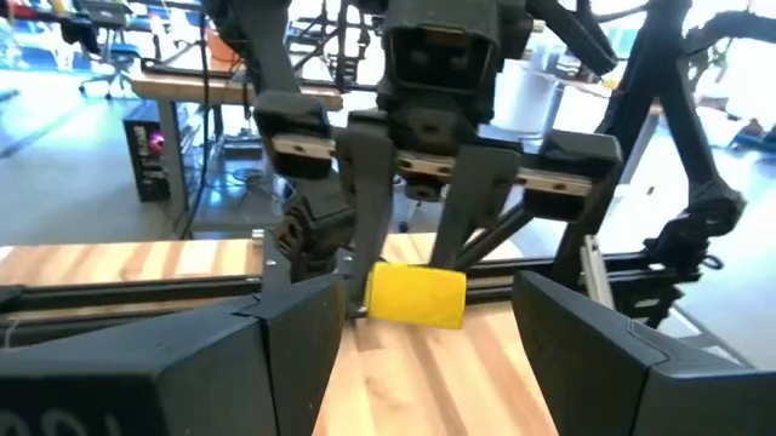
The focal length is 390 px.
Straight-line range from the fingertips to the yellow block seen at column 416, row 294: 5 mm.
